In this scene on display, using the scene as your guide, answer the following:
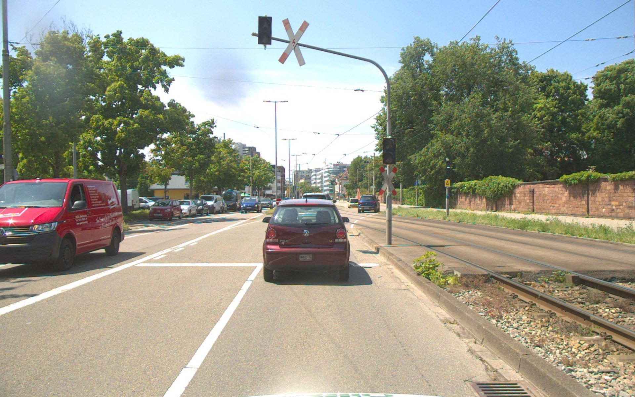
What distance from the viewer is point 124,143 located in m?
34.7

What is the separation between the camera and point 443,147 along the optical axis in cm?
5432

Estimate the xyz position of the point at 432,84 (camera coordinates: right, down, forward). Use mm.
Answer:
(11840, -11405, 57503)

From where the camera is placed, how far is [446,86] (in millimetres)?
56469

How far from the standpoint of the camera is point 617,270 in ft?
32.9

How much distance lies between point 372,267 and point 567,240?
311 inches

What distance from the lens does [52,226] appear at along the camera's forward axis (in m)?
11.4

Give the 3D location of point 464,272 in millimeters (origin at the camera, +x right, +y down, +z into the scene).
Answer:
(2606, 1341, 9791)

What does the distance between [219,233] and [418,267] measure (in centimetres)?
1438

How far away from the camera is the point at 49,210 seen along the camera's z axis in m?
11.7

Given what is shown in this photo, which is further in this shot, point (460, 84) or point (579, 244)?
point (460, 84)

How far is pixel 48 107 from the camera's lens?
24.8 m

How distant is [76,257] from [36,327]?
5.75m

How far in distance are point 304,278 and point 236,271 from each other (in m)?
1.86

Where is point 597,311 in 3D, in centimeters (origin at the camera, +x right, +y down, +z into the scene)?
(335, 135, 650)

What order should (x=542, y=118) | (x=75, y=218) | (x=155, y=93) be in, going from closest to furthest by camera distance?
(x=75, y=218)
(x=155, y=93)
(x=542, y=118)

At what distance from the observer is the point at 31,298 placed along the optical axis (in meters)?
8.09

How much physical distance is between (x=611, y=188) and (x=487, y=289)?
826 inches

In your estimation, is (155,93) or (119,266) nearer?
(119,266)

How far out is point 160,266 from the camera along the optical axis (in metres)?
12.0

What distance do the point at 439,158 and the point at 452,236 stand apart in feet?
119

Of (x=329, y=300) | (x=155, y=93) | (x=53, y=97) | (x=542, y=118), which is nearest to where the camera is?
(x=329, y=300)

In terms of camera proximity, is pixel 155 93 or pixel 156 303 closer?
pixel 156 303
